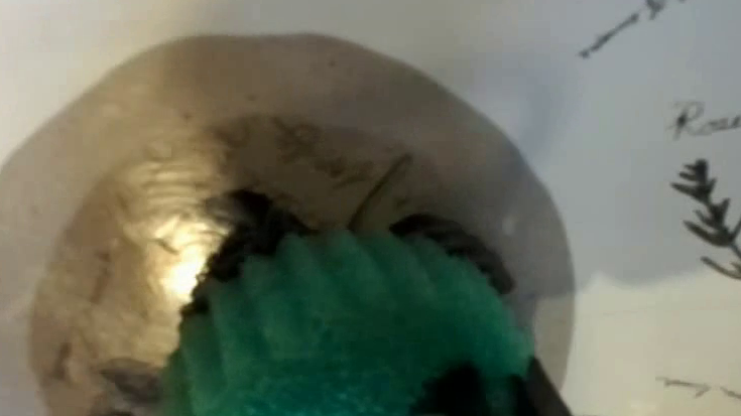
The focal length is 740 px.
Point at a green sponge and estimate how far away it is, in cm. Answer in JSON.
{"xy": [354, 314], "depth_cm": 14.3}
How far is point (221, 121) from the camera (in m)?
0.160
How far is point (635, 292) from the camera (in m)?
0.182
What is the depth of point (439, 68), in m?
0.159
